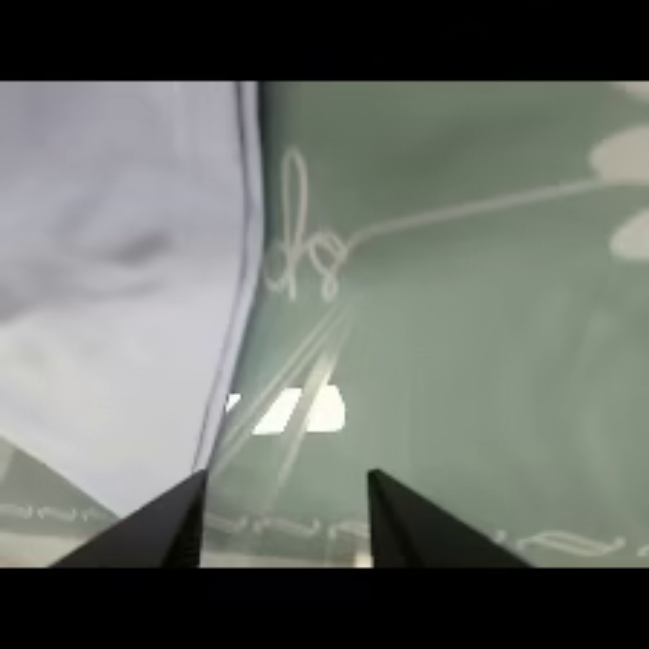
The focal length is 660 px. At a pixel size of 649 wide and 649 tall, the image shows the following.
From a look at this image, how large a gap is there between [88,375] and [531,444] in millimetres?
185

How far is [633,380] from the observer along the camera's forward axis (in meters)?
0.187

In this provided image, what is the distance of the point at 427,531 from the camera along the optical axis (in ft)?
0.491

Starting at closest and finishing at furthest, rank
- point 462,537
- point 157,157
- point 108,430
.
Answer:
1. point 462,537
2. point 157,157
3. point 108,430

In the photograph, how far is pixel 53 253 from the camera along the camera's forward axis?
0.850 ft

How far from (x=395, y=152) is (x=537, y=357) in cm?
7.3

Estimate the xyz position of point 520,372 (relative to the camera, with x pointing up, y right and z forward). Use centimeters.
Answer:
(-0.4, 7.2, 20.1)

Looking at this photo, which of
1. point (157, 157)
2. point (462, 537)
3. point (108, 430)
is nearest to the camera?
point (462, 537)

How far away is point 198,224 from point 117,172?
3.3 centimetres

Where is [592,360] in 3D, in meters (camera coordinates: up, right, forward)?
(0.000, 0.088, 0.189)

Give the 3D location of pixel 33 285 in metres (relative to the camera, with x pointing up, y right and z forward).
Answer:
(0.031, -0.103, 0.275)

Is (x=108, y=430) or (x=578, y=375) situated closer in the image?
(x=578, y=375)

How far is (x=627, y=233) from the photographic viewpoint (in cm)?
16.6

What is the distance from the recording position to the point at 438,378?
0.215m

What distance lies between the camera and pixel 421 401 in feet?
0.732

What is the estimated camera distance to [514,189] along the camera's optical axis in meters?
0.172

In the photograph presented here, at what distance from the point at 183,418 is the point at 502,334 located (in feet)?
0.460

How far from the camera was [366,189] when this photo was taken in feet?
0.621

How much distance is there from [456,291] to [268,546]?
0.165 m

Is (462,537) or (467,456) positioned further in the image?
(467,456)

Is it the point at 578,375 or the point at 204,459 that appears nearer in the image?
the point at 578,375

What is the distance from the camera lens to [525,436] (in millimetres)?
213

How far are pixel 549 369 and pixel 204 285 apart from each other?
11.7cm
